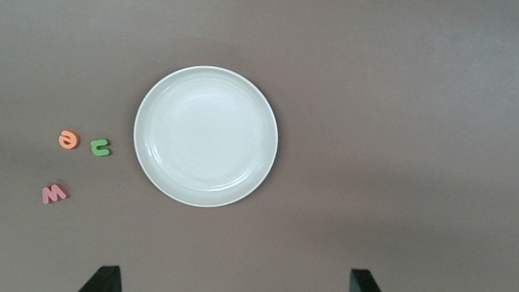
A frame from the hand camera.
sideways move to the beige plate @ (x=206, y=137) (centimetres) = 7 left
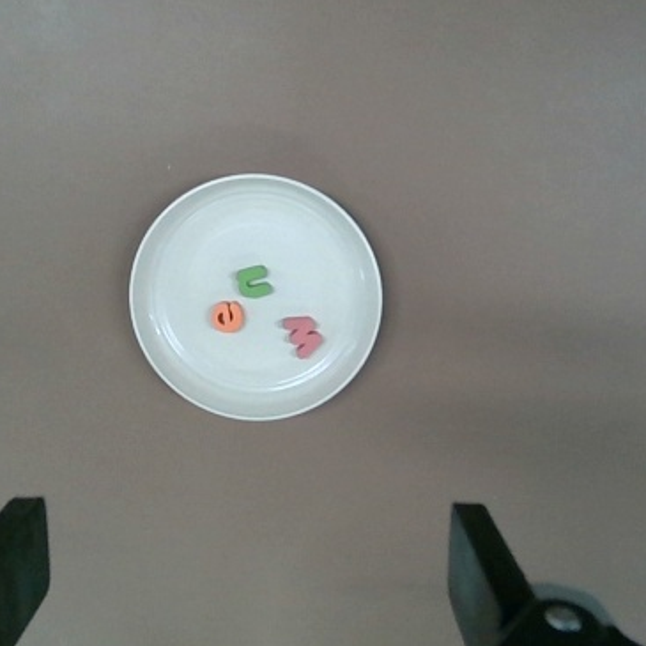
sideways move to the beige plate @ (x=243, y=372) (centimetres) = 3 left
